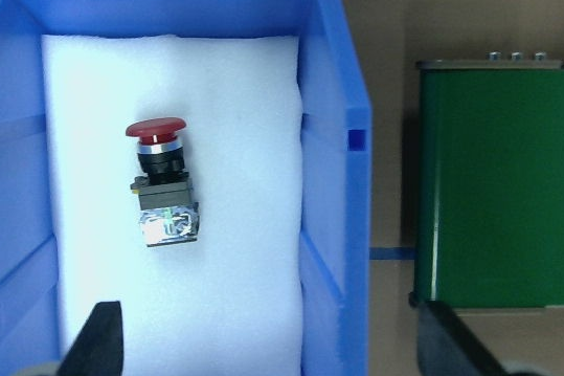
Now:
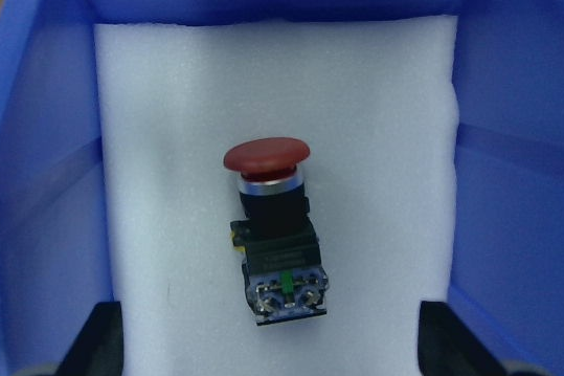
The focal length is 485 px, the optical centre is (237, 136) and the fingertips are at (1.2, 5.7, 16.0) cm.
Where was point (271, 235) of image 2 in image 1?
[158, 183]
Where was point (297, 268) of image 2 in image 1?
[175, 206]
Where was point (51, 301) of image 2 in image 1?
out of view
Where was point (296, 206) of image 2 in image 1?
[176, 164]
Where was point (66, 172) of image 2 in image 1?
[12, 130]
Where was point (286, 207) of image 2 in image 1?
[168, 164]
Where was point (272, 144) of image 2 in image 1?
[162, 120]
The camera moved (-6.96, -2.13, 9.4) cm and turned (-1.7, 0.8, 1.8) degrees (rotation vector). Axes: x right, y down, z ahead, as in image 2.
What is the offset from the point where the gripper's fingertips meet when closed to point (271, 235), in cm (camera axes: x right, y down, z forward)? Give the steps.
In image 1: (158, 183)
Lens distortion: small
Without the rotation = (158, 183) rotated by (1.7, -0.8, -1.8) degrees = (153, 171)
Disparity in x = 153 − 271 = -118 px
Pixels from centre = 153 − 237 = -84 px
Depth = (focal length × move right − pixels from centre × move ahead) / disparity = (485 × (-6.96) − (-84) × 9.4) / (-118) = (-3375.6 − (-789.6)) / (-118) = -2586 / (-118) = 21.9 cm
Right of the camera = (x − centre x) × depth / focal length = (271 − 237) × 21.9 / 485 = 1.5 cm
Down from the camera = (y − centre y) × depth / focal length = (235 − 136) × 21.9 / 485 = 4.5 cm
From the fingertips = (right, down, depth) − fingertips = (1.5, 4.5, 21.9) − (1.2, 5.7, 16.0) = (0.3, -1.2, 5.9) cm
Between the fingers? no
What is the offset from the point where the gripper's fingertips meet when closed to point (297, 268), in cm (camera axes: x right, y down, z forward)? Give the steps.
In image 1: (175, 206)
Lens distortion: small
Without the rotation = (175, 206) rotated by (1.7, -0.8, -1.8) degrees = (170, 193)
Disparity in x = 170 − 297 = -127 px
Pixels from centre = 170 − 237 = -67 px
Depth = (focal length × move right − pixels from centre × move ahead) / disparity = (485 × (-6.96) − (-67) × 9.4) / (-127) = (-3375.6 − (-629.8)) / (-127) = -2745.8 / (-127) = 21.6 cm
Right of the camera = (x − centre x) × depth / focal length = (297 − 237) × 21.6 / 485 = 2.7 cm
Down from the camera = (y − centre y) × depth / focal length = (268 − 136) × 21.6 / 485 = 5.9 cm
From the fingertips = (right, down, depth) − fingertips = (2.7, 5.9, 21.6) − (1.2, 5.7, 16.0) = (1.5, 0.2, 5.6) cm
Between the fingers? no
